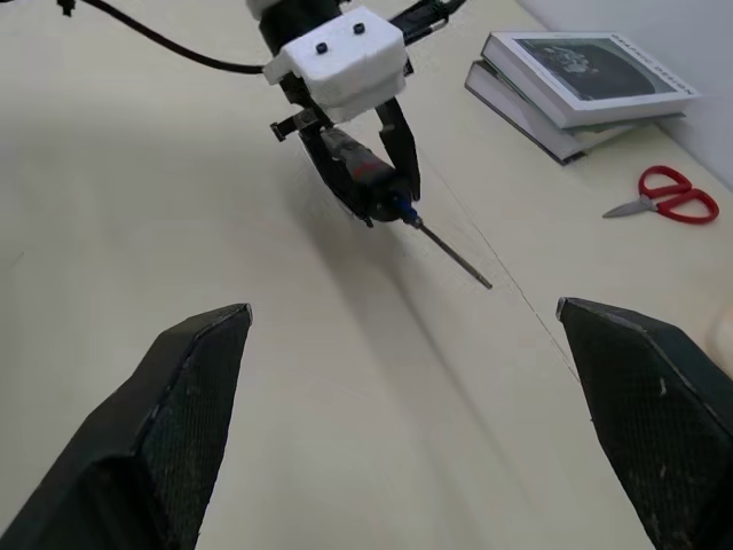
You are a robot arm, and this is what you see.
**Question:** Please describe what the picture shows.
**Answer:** The picture shows a black and white robotic gripper holding a tool above a pale surface, with books and red-handled scissors to the right and dark gripper fingers in the foreground.

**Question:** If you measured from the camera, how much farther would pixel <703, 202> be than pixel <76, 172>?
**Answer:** Roughly 6.9 in

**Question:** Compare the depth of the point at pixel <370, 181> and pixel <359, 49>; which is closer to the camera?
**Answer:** Pixel <359, 49>

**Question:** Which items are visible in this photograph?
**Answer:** A robotic gripper holding a screwdriver, a stack of books, a pair of scissors and two dark gripper fingers in the foreground are visible.

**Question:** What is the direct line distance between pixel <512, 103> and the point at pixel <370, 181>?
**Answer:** Roughly 12.4 in

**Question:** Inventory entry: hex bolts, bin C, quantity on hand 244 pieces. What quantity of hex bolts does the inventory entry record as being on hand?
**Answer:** 244 pieces.

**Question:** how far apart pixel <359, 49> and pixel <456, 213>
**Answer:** Roughly 9.4 in

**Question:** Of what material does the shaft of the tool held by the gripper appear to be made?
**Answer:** Metal.

